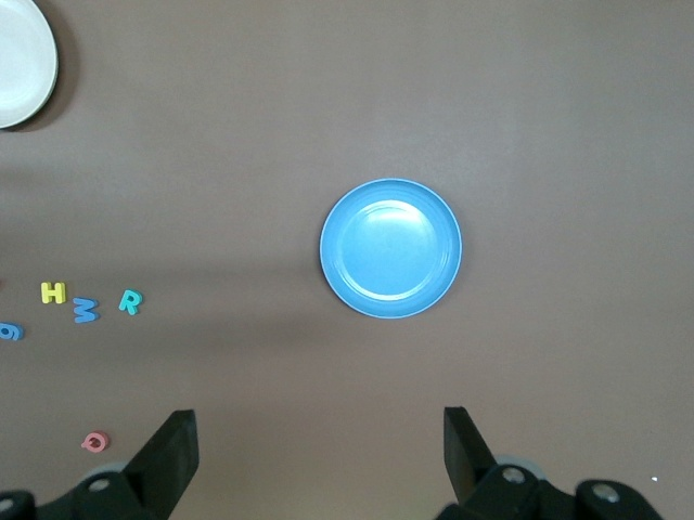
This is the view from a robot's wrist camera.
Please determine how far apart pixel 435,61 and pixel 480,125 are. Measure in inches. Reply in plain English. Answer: The distance from pixel 435,61 to pixel 480,125 is 4.3 inches.
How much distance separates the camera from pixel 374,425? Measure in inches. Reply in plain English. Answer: The range from the camera to pixel 374,425 is 25.4 inches.
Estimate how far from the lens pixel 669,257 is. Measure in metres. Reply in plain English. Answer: The z-distance from the camera to pixel 669,257 is 0.606 metres.
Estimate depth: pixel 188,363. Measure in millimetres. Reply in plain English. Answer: Pixel 188,363 is at a depth of 638 millimetres.
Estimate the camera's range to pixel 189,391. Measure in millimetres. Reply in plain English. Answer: Looking through the camera, pixel 189,391 is about 643 millimetres away.
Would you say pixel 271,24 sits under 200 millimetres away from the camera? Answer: No.
